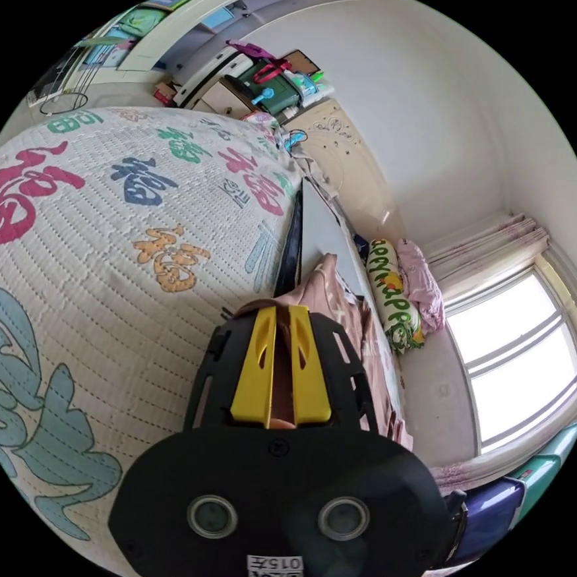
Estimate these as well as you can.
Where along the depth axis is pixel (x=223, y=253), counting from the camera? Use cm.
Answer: 27.2 cm
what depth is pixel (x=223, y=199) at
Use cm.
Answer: 33.7 cm
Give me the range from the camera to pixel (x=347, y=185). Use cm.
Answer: 217.5 cm
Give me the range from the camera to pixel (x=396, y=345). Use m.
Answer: 1.786 m
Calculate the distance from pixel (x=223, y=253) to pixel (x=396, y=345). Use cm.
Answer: 210.0 cm
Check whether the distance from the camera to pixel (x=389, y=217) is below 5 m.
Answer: yes
